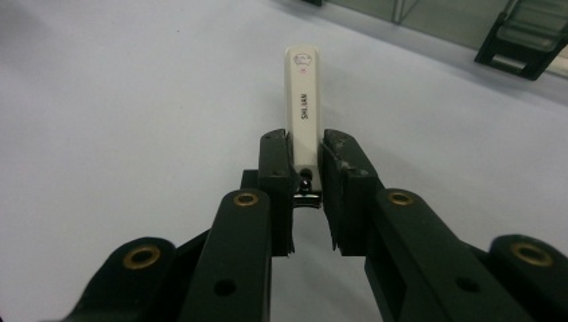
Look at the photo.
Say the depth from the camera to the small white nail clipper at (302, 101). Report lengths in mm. 103 millimeters, roughly.
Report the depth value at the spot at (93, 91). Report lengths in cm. The camera is 18.2 centimeters from the spot at (93, 91).
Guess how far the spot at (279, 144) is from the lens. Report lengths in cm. Roughly 9.8 centimeters.
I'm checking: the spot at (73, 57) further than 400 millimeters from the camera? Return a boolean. false
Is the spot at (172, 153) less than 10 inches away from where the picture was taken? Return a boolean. true
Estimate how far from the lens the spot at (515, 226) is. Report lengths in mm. Estimated at 108 millimeters.
